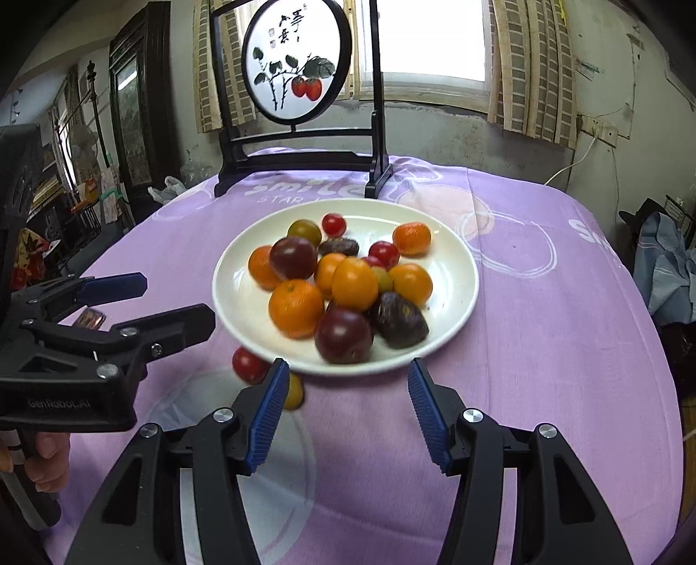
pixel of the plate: x=457, y=278
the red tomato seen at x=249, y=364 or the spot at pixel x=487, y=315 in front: The red tomato seen at x=249, y=364.
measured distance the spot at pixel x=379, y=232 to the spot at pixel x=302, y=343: 6.9 in.
